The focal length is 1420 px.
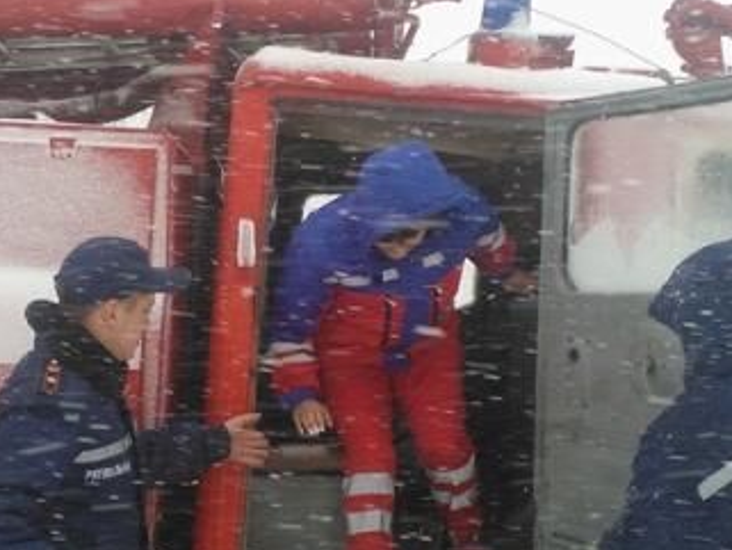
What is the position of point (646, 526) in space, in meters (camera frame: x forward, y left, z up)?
(2.54, -0.50, -0.45)

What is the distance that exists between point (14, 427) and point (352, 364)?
1.36m

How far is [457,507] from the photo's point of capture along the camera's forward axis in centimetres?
440

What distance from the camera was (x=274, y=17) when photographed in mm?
4375

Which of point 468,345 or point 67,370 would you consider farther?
point 468,345

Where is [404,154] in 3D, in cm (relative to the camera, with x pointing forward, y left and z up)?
(409, -11, 35)

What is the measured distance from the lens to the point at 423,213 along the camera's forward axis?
408 cm

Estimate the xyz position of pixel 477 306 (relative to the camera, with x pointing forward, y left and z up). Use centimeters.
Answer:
(537, -42, -12)

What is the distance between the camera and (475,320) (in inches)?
211

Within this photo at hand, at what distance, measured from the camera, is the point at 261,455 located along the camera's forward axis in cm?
369

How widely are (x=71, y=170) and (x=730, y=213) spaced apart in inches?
69.2

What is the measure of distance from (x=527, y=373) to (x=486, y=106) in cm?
147

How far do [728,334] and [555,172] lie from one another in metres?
1.47

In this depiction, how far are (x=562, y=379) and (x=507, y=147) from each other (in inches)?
35.6

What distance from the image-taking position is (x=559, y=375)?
4038 millimetres

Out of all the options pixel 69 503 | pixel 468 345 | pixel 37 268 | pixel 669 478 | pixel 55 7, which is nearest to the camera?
pixel 669 478

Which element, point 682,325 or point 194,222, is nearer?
point 682,325

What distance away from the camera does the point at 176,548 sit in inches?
166

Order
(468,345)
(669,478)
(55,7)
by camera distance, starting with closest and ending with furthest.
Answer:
(669,478), (55,7), (468,345)

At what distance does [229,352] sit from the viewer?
3.85 meters

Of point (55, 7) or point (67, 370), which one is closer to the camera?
point (67, 370)

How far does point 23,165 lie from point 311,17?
1073 millimetres

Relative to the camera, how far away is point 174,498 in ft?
13.7
